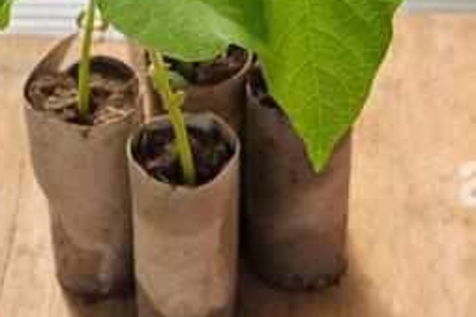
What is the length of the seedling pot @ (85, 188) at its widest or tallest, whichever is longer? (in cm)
10.2 cm
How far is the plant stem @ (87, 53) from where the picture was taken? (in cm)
78.1 cm
